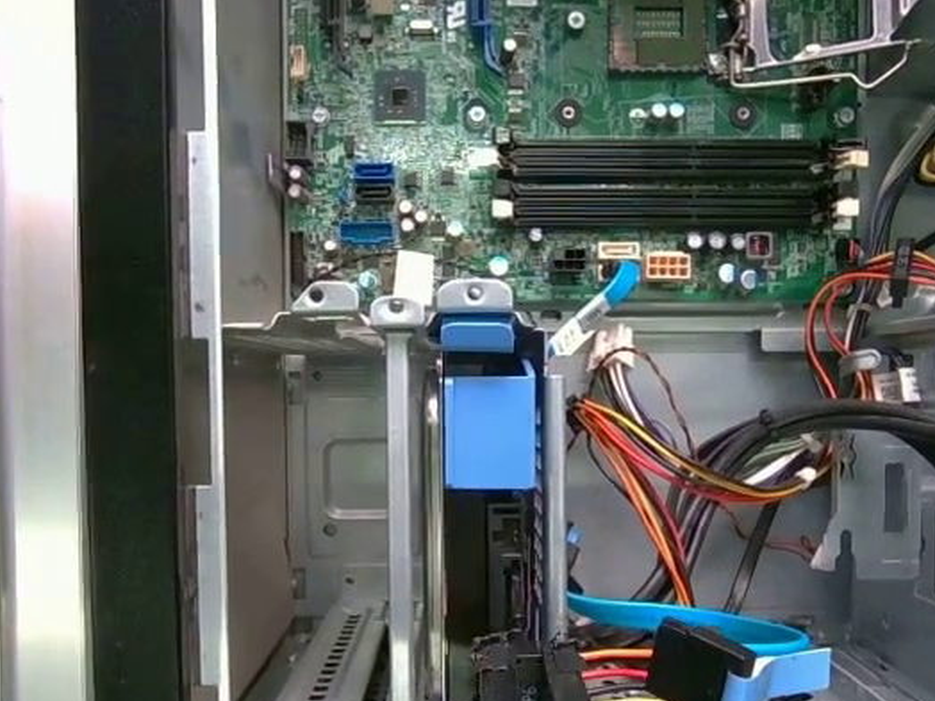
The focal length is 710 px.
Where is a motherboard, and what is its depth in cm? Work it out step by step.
Pixel: (539, 129)
Endpoints: (284, 137), (853, 137)
Size in the image = 853 − 284 = 569 px
Actual size ≈ 24.2 cm
Depth = focal length × actual size ÷ size in the image = 710 × 24.2 ÷ 569 = 30.2 cm
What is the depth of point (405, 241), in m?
0.30
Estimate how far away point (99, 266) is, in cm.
14.6
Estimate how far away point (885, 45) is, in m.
0.28
